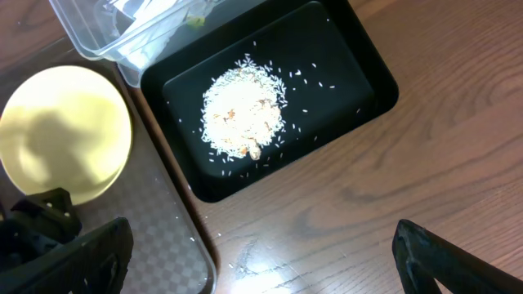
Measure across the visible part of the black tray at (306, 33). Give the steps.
True span ≈ 27.8 cm
Edge pixels: (168, 141), (366, 35)
Span in the image = √((366 - 168)² + (141 - 35)²) = 225 px
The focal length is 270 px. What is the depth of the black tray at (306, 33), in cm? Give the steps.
Distance = focal length × true span / span in the image = 270 × 27.8 / 225 = 33.4 cm
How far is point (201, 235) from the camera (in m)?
0.352
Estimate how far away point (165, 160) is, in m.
0.359
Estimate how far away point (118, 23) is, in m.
0.330
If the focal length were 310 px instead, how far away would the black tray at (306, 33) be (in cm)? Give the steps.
Distance = focal length × true span / span in the image = 310 × 27.8 / 225 = 38.3 cm
